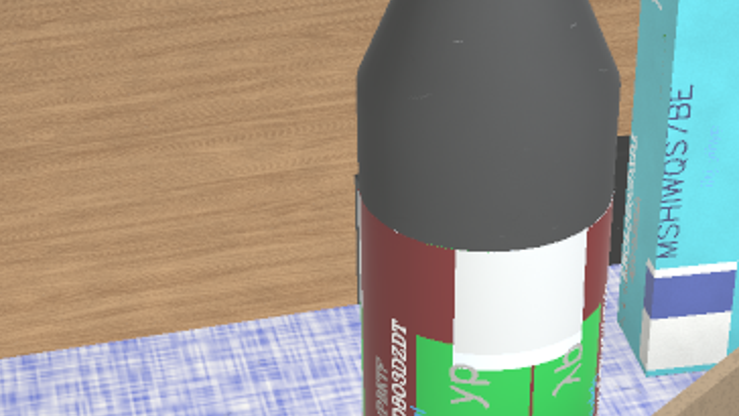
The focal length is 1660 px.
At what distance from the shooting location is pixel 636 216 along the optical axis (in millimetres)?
654

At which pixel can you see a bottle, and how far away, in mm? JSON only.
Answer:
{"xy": [482, 169], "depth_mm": 455}

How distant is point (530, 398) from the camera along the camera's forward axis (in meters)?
0.499

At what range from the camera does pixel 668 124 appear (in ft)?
1.983

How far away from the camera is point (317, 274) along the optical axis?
232.1cm

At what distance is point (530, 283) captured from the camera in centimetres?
47.6
